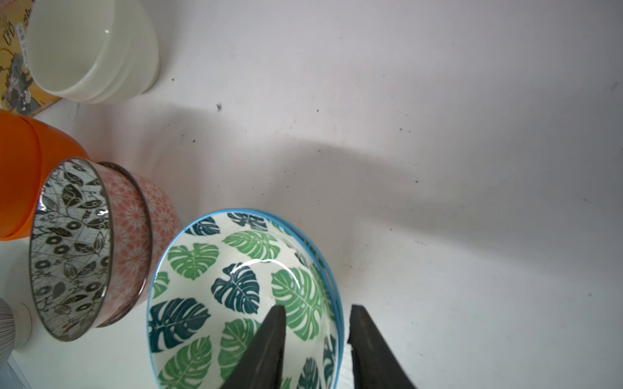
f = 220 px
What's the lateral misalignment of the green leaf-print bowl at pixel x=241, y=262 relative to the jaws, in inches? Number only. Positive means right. -2.2
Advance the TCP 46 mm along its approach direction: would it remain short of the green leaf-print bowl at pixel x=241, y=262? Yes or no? yes
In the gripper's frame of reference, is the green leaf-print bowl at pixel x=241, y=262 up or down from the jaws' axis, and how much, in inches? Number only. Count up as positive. -1.2
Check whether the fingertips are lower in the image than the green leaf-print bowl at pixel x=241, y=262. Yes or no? yes
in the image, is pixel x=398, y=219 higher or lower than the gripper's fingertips higher
